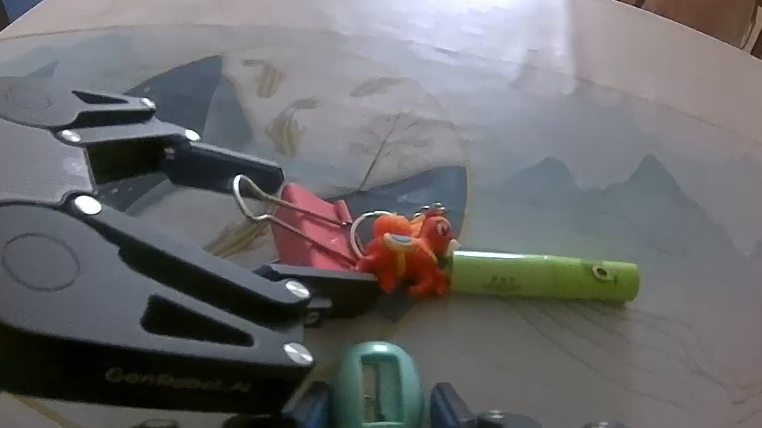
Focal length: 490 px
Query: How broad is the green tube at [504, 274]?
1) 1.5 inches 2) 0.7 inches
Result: 2
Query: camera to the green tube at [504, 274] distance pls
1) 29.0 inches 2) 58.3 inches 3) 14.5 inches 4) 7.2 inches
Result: 4
